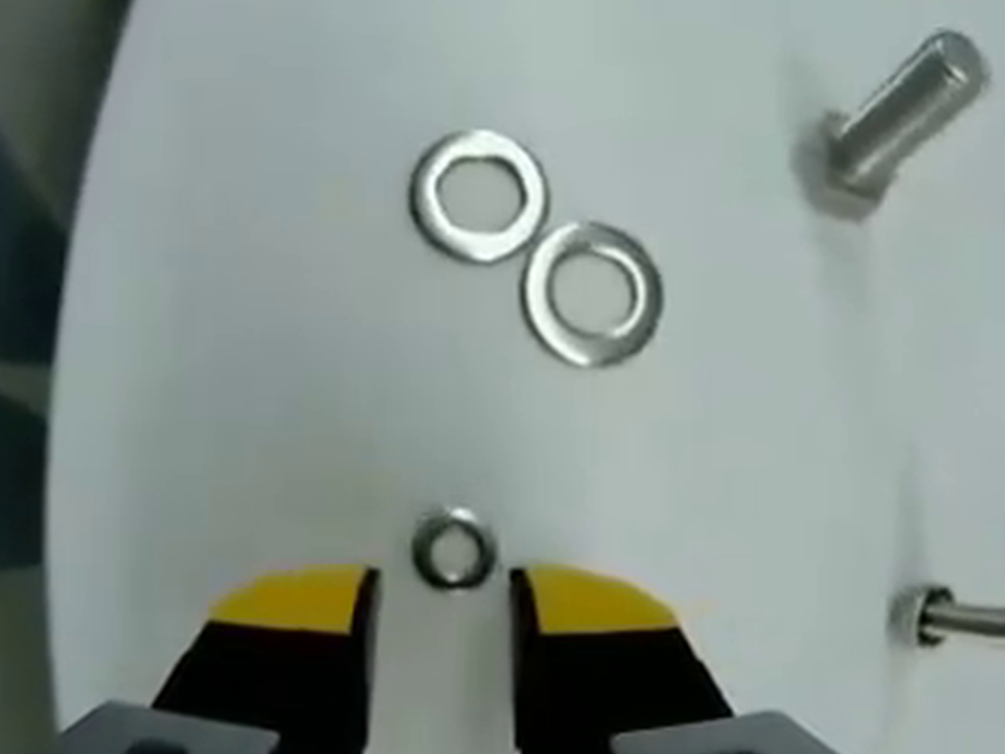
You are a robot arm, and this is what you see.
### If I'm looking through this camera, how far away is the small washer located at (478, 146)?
16 cm.

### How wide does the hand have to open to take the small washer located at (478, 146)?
3 cm.

